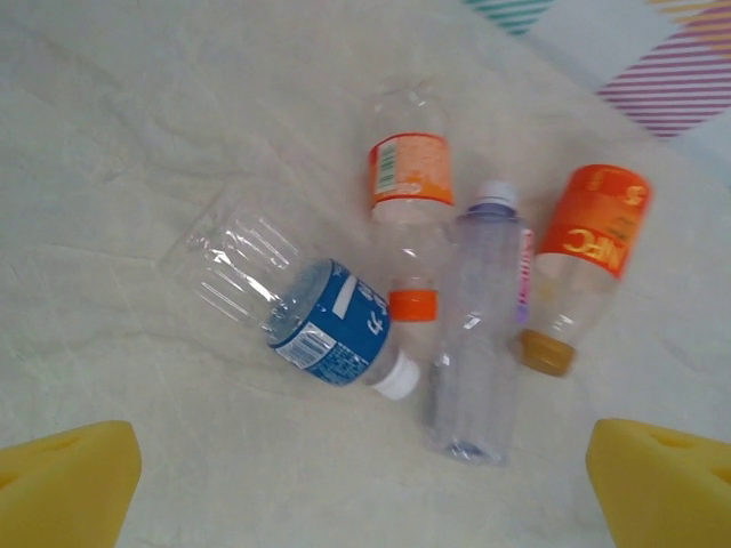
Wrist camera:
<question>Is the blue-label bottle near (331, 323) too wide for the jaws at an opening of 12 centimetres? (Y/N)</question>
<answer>N</answer>
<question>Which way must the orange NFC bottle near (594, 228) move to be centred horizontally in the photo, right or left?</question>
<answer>left</answer>
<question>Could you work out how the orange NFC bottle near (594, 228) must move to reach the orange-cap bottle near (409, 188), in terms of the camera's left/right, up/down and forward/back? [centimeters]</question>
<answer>left: 12.9; up: 2.0; back: 3.5</answer>
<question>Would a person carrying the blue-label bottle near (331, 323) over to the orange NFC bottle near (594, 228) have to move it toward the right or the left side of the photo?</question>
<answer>right</answer>
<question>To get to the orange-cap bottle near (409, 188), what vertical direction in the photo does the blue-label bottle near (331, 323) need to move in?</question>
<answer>up</answer>
